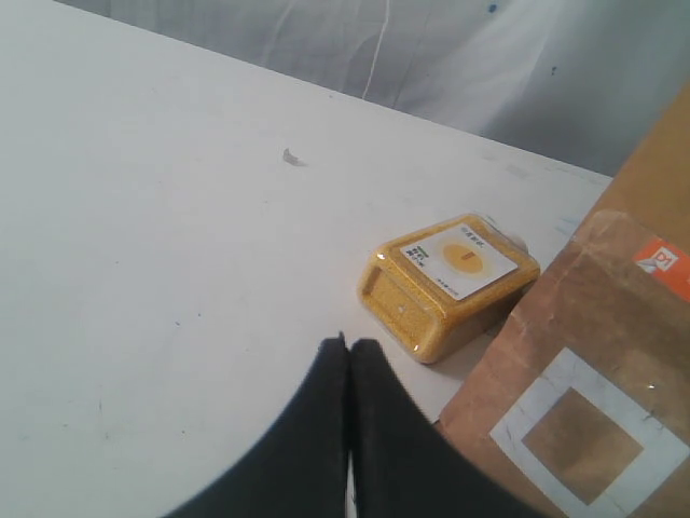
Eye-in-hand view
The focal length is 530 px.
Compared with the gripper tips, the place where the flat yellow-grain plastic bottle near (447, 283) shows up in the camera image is higher.
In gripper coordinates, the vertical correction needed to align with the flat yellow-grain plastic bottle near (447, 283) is 9.1cm down.
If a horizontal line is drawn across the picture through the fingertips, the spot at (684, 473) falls below it.
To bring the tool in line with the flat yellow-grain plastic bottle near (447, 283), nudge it right.
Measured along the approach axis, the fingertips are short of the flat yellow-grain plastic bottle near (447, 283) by 23.6cm.
